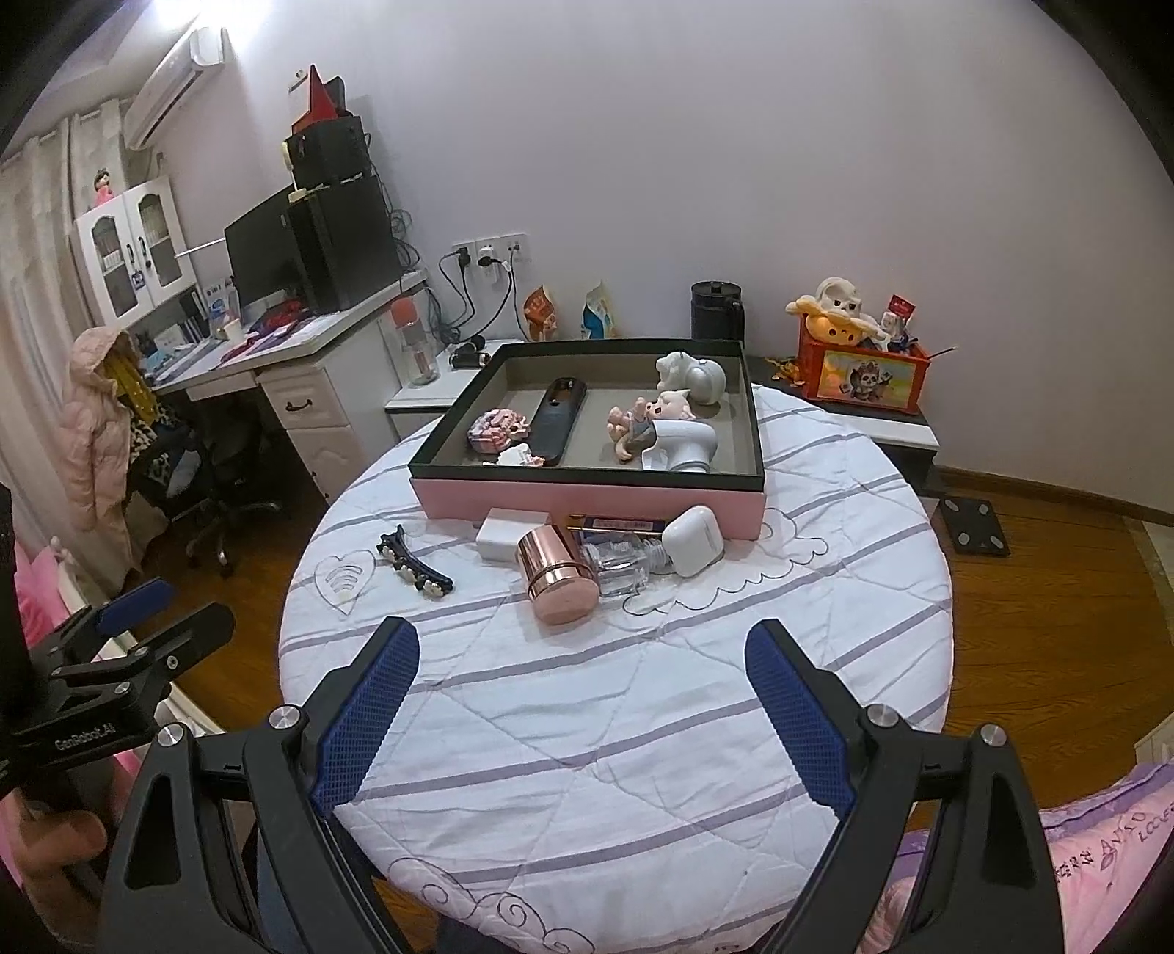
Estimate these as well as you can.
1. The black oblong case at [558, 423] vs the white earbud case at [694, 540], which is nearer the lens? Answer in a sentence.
Comparing the black oblong case at [558, 423] and the white earbud case at [694, 540], the smaller distance from the camera belongs to the white earbud case.
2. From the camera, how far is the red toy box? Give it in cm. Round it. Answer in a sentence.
The distance between the camera and the red toy box comes out to 89 centimeters.
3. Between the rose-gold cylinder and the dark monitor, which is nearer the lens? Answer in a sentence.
Looking at the dark monitor and the rose-gold cylinder, the camera sits closer to the rose-gold cylinder.
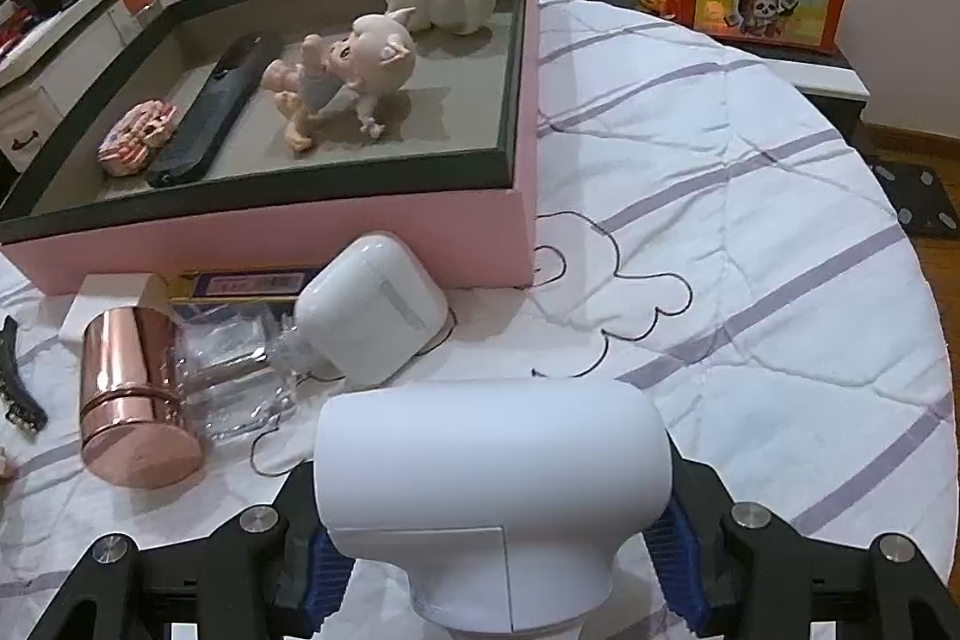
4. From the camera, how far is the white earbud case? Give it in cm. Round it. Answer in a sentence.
The distance between the camera and the white earbud case comes out to 16 centimeters.
